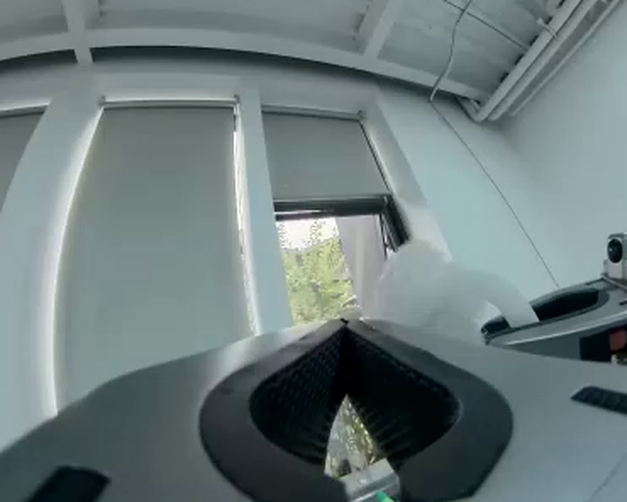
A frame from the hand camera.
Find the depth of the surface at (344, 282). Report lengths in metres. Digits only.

1.55

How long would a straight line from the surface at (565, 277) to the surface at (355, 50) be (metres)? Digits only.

1.98

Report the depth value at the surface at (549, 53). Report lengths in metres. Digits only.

1.04

